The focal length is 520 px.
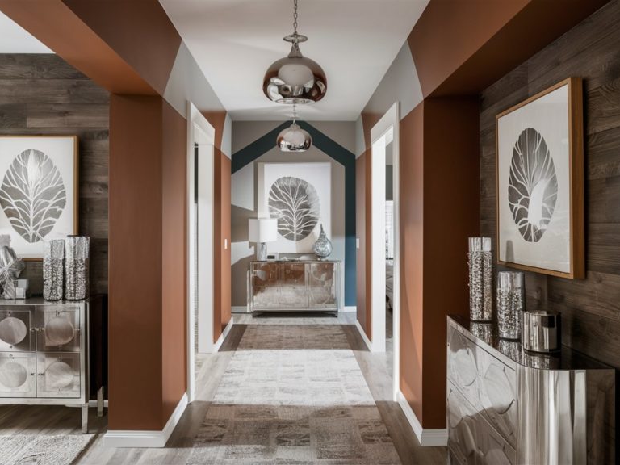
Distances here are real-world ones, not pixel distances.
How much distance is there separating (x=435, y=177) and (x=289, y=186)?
4.28 metres

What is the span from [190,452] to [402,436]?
4.26ft

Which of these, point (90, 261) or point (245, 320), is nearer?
point (90, 261)

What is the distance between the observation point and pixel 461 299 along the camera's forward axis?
10.4ft

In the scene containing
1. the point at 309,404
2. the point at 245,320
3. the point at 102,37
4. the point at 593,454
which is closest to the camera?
the point at 593,454

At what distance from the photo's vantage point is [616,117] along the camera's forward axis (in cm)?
180

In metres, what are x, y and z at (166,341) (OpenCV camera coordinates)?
(-0.89, 0.67, 3.16)

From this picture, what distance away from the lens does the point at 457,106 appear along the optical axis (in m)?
3.11

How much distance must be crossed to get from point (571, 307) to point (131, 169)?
7.87 ft

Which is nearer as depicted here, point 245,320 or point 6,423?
point 6,423

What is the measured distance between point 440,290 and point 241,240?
14.7ft

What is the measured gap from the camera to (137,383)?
120 inches

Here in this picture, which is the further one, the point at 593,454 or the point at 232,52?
the point at 232,52

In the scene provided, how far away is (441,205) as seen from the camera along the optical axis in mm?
3133

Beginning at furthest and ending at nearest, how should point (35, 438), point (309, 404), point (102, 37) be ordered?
point (309, 404), point (35, 438), point (102, 37)

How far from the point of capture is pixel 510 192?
2553 millimetres

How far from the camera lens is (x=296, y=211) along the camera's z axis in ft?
23.8

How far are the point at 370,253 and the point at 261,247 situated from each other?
6.81 ft

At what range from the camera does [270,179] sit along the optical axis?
7253 millimetres

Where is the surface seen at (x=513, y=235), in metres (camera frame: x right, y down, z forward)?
(0.99, 0.01, 2.53)

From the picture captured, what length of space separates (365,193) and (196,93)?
7.64 feet

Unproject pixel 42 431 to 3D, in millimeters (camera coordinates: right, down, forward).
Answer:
(-1712, 1272, 3247)

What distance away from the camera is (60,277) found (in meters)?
3.28
